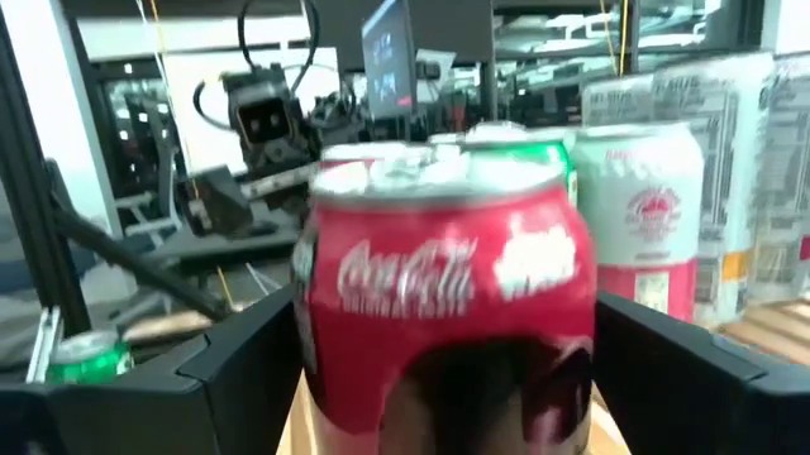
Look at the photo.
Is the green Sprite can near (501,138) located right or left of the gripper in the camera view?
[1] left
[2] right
2
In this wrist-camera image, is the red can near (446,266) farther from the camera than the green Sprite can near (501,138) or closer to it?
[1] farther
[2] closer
2
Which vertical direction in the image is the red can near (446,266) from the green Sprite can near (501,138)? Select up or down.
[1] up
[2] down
2
